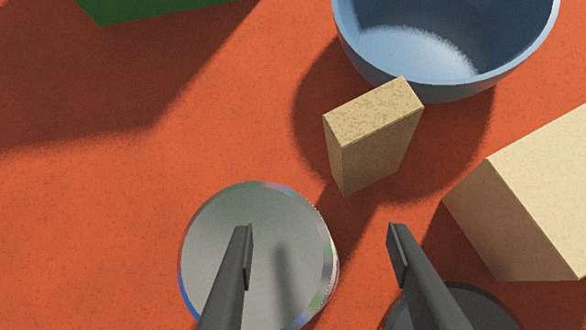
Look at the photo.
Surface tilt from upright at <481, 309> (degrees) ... 90
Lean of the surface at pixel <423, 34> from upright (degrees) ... 90
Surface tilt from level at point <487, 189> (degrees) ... 90
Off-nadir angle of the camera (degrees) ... 19
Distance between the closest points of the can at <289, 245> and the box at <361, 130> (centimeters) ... 2.9
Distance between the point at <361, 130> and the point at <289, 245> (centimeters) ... 6.4
